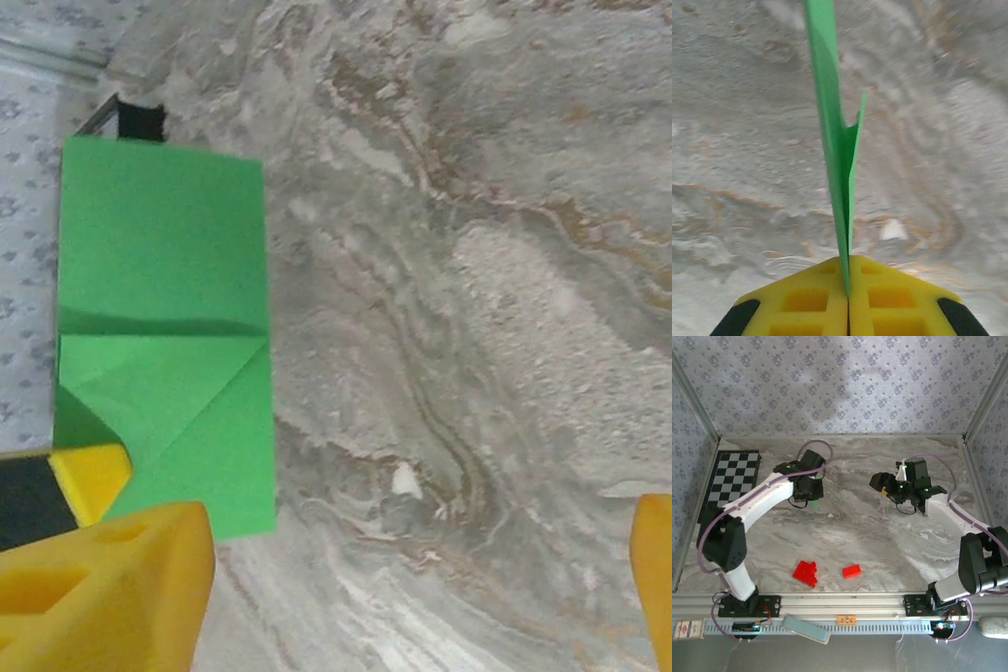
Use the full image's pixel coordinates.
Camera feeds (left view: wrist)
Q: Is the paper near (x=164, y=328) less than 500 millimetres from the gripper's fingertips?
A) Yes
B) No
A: A) Yes
